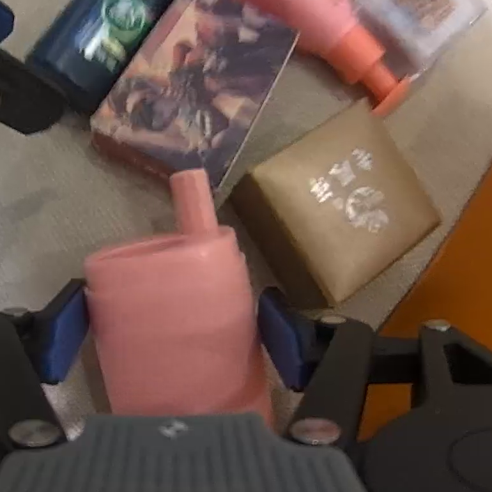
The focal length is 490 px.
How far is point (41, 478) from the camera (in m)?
0.048
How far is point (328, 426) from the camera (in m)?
0.060
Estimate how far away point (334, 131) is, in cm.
17.8
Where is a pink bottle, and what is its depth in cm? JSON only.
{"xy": [177, 326], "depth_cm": 12.1}
